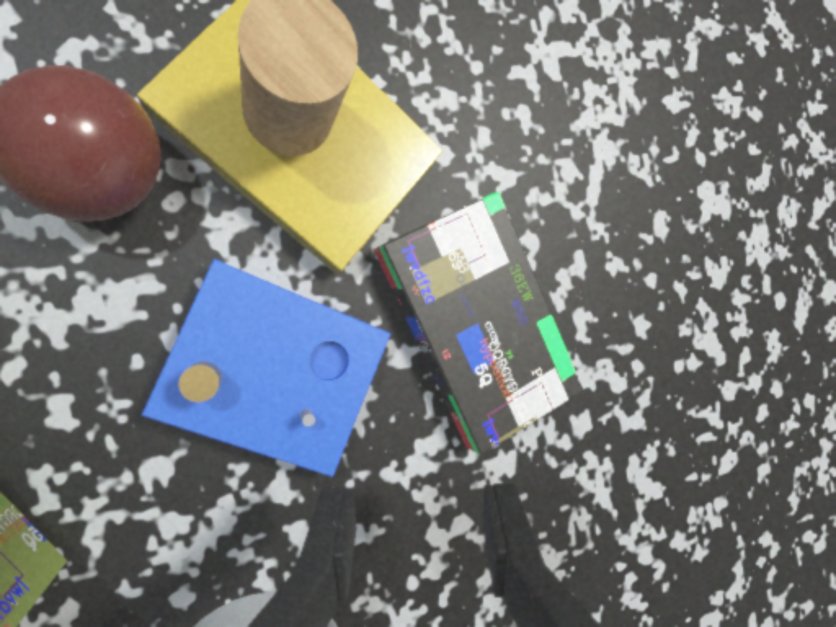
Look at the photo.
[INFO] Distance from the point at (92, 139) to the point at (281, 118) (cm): 4.9
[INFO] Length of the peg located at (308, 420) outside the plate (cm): 1.0
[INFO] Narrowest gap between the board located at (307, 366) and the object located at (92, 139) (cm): 2.7
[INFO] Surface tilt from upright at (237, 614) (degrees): 0
